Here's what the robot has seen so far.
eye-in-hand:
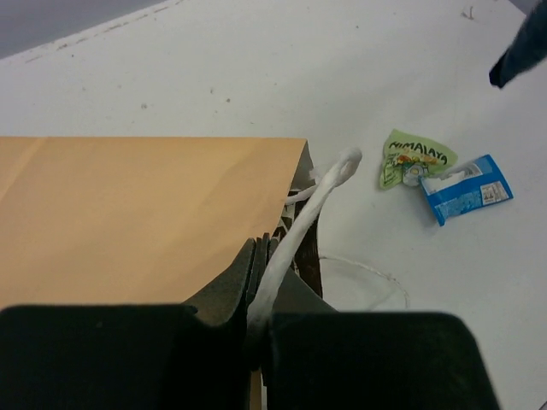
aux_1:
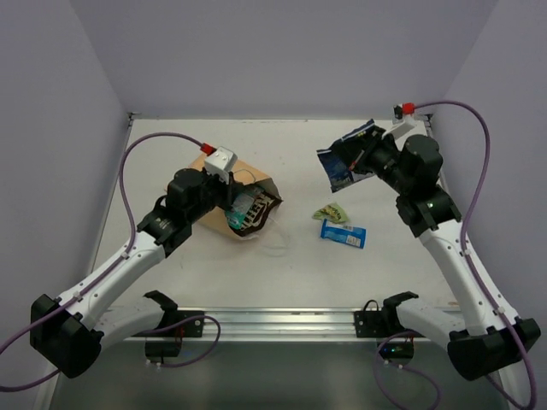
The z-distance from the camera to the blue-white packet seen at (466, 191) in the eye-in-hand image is 40.1 cm.
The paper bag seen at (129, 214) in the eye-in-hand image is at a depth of 21.4 cm.
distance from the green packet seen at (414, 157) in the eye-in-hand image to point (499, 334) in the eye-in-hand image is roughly 22.2 cm
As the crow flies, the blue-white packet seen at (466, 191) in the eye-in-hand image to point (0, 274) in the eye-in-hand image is 45.1 cm.
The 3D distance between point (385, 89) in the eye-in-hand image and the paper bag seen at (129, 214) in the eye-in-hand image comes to 40.1 cm.
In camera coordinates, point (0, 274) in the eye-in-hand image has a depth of 20.7 cm.
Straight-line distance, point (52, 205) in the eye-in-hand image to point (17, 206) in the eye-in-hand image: 2.7 cm.
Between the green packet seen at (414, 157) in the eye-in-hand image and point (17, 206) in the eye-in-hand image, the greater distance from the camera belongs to the green packet seen at (414, 157) in the eye-in-hand image.
